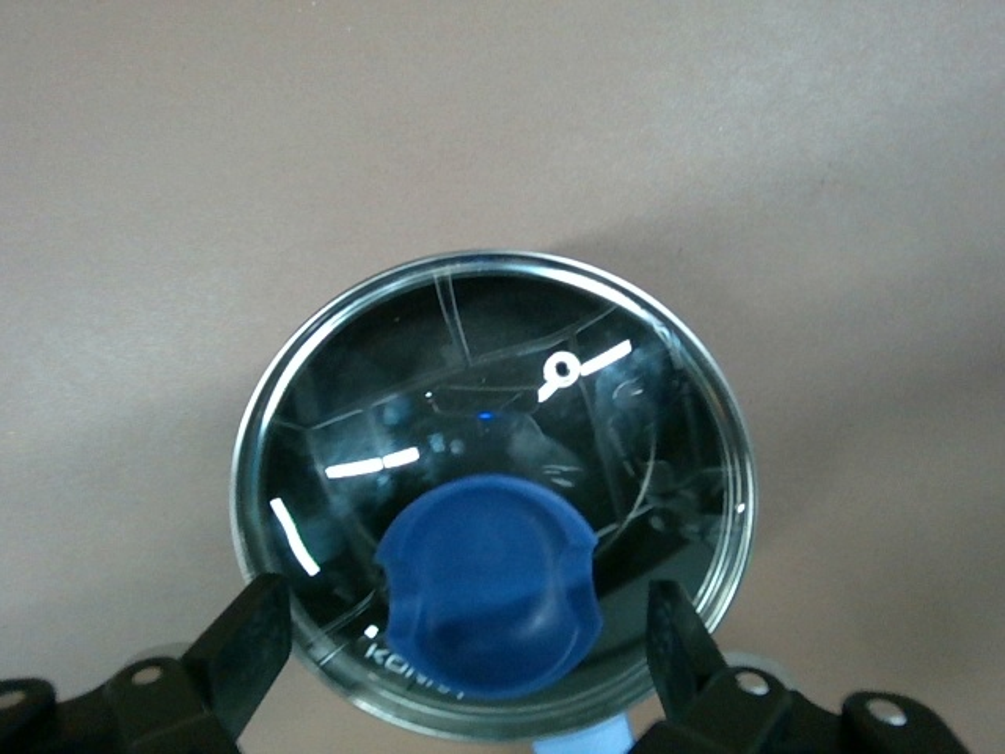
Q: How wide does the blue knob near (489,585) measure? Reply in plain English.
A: The blue knob near (489,585) is roughly 5.2 centimetres across.
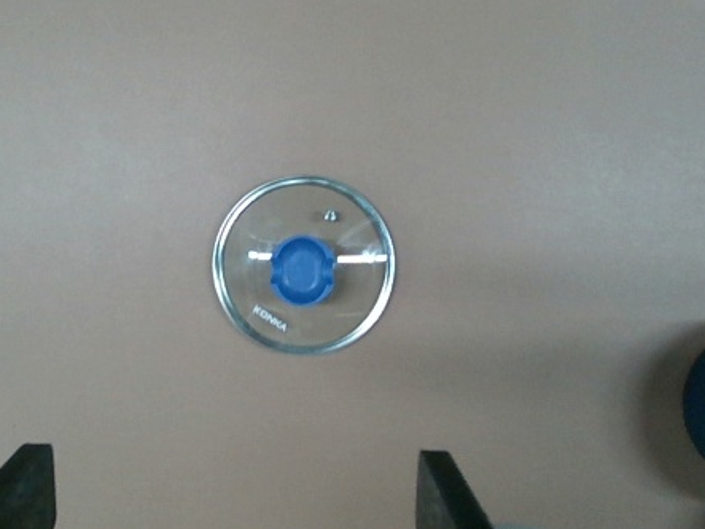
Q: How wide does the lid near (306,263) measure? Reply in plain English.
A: The lid near (306,263) is roughly 17.3 centimetres across.
